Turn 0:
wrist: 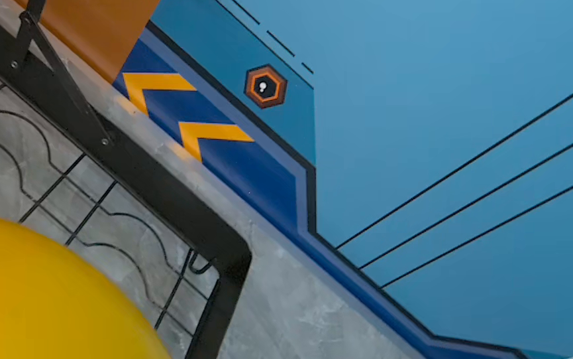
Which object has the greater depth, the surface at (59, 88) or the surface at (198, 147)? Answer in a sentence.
In terms of distance to the camera, between the surface at (59, 88) and the surface at (198, 147) the larger belongs to the surface at (198, 147).
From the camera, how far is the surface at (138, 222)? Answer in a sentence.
In camera coordinates, the surface at (138, 222) has a depth of 38 centimetres.
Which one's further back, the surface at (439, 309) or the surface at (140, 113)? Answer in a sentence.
Of the surface at (439, 309) and the surface at (140, 113), the one with the larger depth is the surface at (439, 309).
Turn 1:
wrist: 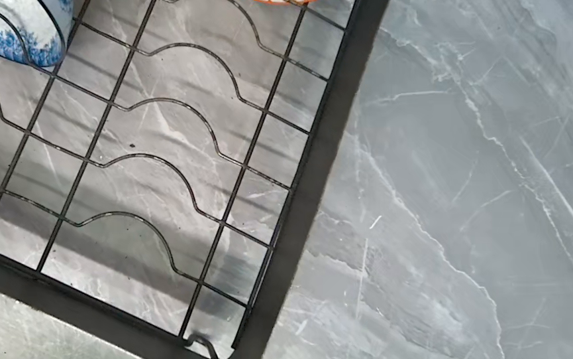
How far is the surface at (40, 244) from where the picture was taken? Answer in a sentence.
From the lens, the surface at (40, 244) is about 26 centimetres away.
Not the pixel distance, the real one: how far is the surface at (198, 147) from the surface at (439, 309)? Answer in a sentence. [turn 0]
The estimated distance from the surface at (439, 309) to the surface at (198, 147) is 34 centimetres.
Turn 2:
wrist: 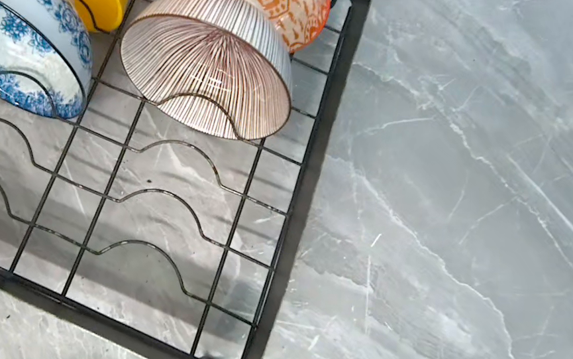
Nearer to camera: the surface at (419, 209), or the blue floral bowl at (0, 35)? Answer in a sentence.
Between the surface at (419, 209) and the blue floral bowl at (0, 35), the lens is nearest to the blue floral bowl at (0, 35).
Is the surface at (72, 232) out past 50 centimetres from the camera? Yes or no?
no
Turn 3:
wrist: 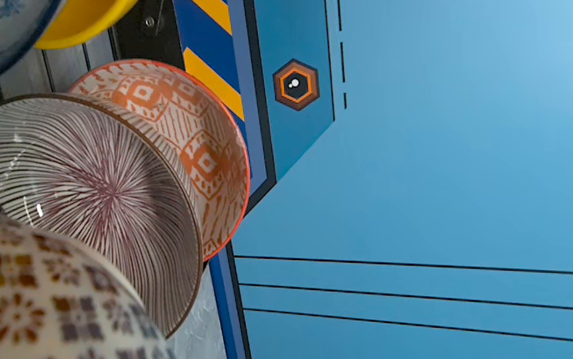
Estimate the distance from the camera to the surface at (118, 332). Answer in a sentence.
The surface at (118, 332) sits 6 centimetres from the camera.
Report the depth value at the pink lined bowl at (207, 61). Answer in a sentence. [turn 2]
The pink lined bowl at (207, 61) has a depth from the camera of 32 centimetres.
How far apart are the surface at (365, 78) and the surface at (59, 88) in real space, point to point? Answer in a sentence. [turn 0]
The vector from the surface at (365, 78) to the surface at (59, 88) has a length of 28 centimetres.
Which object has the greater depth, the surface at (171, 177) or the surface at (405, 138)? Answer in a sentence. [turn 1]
When the surface at (171, 177) and the surface at (405, 138) are compared by camera distance, the farther is the surface at (405, 138).
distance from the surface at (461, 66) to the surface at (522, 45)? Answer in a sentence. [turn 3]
The surface at (461, 66) and the surface at (522, 45) sit about 4 centimetres from each other.
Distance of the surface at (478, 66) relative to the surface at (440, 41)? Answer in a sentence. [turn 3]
The straight-line distance between the surface at (440, 41) and the surface at (478, 66) is 4 centimetres.
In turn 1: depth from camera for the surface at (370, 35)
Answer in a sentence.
The z-distance from the camera to the surface at (370, 35) is 26 centimetres.
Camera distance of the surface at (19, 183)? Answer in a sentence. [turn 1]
The camera is separated from the surface at (19, 183) by 26 centimetres.
